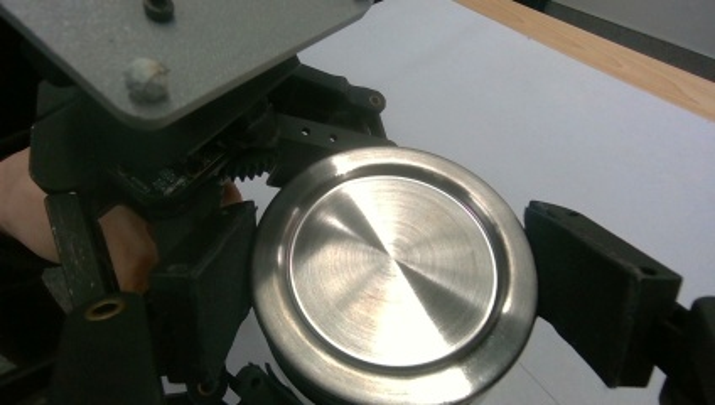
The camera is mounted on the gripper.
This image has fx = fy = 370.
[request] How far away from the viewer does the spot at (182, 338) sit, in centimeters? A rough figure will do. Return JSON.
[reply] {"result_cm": 6}
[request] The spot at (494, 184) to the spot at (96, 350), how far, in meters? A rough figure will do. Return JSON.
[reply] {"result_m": 0.30}
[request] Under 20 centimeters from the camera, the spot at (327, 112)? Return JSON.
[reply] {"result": true}
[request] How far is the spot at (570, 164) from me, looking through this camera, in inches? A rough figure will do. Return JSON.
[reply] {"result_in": 12}
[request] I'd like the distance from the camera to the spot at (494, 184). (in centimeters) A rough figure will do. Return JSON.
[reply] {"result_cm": 31}
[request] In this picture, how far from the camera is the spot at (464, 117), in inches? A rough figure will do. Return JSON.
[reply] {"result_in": 14}
